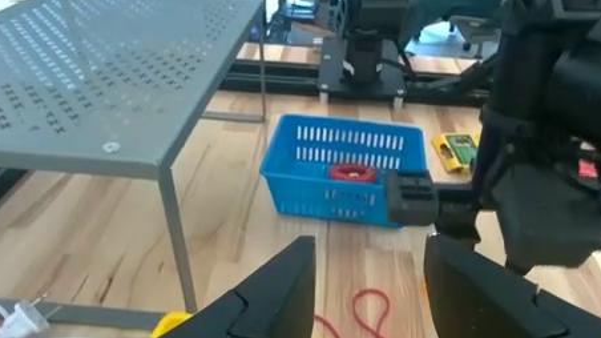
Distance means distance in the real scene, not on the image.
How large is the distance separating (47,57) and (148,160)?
0.566ft

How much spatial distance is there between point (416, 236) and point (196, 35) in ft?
0.904

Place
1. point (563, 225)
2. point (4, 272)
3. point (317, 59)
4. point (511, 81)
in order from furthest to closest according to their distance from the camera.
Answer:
point (317, 59) → point (4, 272) → point (511, 81) → point (563, 225)

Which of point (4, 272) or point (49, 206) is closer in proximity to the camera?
point (4, 272)

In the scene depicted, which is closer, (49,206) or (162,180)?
(162,180)

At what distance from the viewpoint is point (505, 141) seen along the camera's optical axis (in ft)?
0.846

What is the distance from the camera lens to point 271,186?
401 mm

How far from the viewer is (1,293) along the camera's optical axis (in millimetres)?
354

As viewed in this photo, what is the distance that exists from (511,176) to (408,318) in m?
0.147

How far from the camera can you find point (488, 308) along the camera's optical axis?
69 millimetres

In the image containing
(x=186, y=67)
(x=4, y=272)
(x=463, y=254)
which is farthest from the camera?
(x=4, y=272)

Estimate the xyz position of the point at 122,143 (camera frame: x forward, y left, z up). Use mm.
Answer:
(253, 100, 15)

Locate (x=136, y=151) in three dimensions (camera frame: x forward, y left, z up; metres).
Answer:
(0.246, 0.090, 0.010)

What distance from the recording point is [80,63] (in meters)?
0.340

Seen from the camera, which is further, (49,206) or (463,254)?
(49,206)

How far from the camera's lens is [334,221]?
0.425 meters

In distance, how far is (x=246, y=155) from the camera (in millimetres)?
516

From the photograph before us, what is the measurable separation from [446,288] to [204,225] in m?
0.354

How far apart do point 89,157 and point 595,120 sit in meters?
0.257

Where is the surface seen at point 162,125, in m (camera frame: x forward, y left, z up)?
(0.269, 0.083, 0.026)

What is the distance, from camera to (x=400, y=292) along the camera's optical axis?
1.166 feet

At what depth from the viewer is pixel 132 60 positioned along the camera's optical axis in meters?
0.345

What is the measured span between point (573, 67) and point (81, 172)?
265 millimetres
